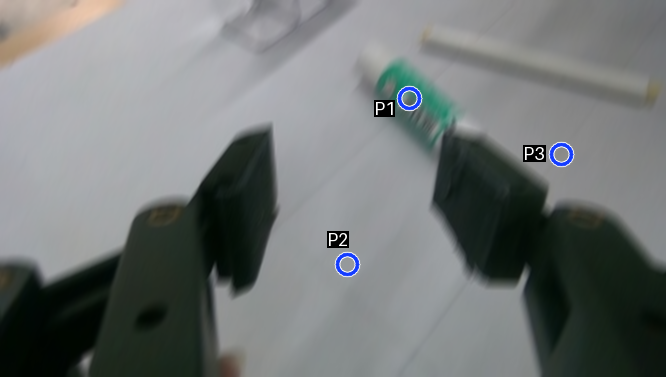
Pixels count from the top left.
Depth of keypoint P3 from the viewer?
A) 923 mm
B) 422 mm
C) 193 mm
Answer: C)
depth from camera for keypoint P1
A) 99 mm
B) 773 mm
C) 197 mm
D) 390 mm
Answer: C)
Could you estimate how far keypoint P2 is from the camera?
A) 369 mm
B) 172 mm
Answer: B)
